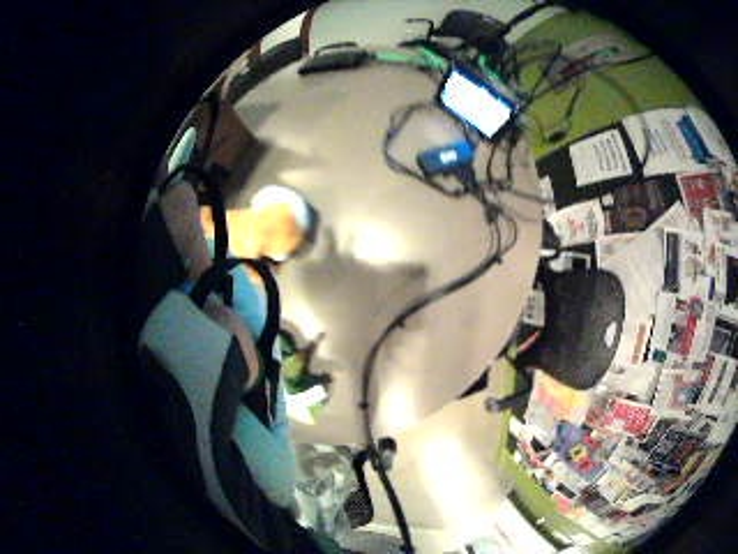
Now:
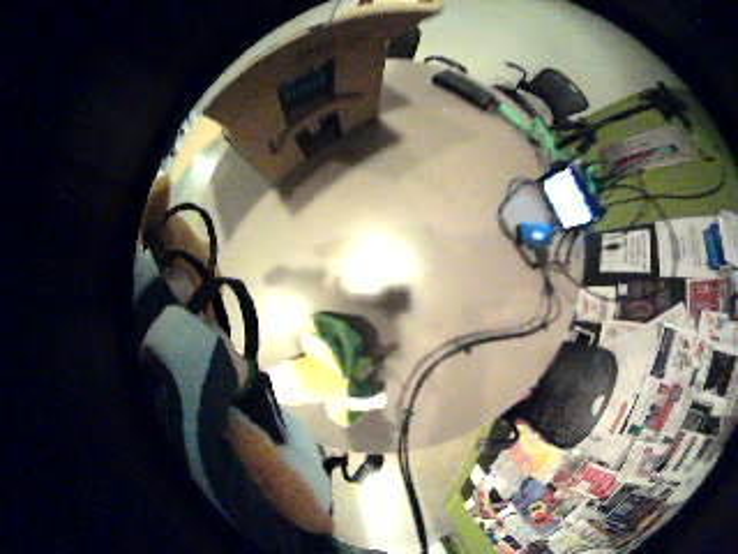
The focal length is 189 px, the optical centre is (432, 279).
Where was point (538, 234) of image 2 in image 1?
[449, 154]
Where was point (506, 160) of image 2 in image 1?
[390, 99]
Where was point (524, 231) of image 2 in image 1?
[428, 160]
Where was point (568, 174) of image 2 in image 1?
[459, 76]
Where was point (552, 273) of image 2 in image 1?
[489, 194]
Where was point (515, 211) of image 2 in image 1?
[408, 142]
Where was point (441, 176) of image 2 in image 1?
[315, 150]
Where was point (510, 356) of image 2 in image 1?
[464, 308]
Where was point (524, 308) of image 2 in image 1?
[461, 246]
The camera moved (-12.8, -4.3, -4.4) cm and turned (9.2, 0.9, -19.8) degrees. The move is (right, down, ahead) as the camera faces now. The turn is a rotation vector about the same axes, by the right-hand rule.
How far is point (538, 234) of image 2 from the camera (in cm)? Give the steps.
Same point in image 1: (449, 154)
Lens distortion: too large to triangulate
Depth by eye ≈ 30.5 cm
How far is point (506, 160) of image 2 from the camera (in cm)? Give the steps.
Same point in image 1: (390, 99)
Lens distortion: too large to triangulate
Depth by eye ≈ 32.6 cm
